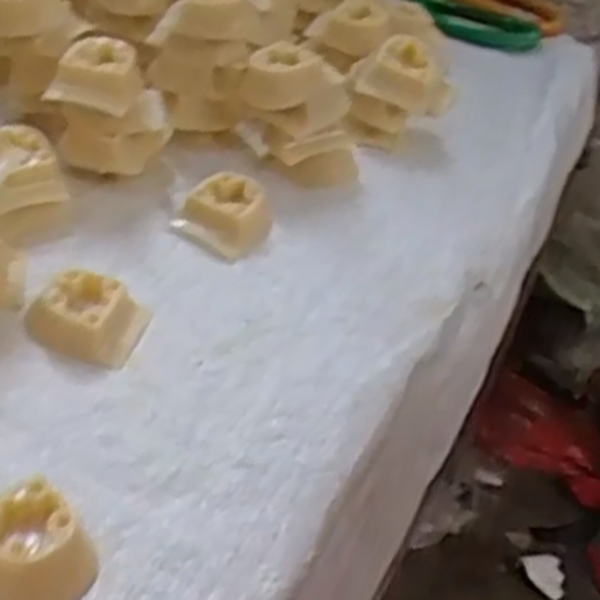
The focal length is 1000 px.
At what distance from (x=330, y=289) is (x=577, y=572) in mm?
913

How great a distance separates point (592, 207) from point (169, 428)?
90.9 cm

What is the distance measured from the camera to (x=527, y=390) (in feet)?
4.323

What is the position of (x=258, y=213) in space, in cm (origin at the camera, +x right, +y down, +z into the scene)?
(-1.9, -3.9, 45.4)

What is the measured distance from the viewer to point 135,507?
0.336 meters

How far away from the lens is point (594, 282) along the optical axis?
1.203 m

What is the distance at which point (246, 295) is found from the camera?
42.7 centimetres

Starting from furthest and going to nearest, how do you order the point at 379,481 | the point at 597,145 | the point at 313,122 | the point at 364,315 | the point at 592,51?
the point at 597,145 > the point at 592,51 > the point at 313,122 > the point at 364,315 > the point at 379,481

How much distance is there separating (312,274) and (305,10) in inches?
8.55

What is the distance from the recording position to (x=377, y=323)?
430 millimetres

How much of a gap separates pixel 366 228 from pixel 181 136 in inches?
4.37

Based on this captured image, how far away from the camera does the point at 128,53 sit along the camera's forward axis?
17.65 inches

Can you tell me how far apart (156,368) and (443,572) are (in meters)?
0.918

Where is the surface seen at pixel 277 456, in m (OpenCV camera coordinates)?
(-0.008, 0.055, 0.363)

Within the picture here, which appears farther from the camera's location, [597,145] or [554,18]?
[597,145]

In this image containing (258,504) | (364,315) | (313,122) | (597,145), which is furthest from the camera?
(597,145)

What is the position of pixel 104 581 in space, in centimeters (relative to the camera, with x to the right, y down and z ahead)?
(-6.1, 8.6, 31.3)

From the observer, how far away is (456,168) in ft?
1.767

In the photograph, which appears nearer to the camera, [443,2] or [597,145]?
[443,2]

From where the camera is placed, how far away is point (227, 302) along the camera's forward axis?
42.3 centimetres

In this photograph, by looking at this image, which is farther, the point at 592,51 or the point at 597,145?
the point at 597,145

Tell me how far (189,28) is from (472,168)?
17.1 centimetres

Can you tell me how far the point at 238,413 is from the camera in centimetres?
37.3
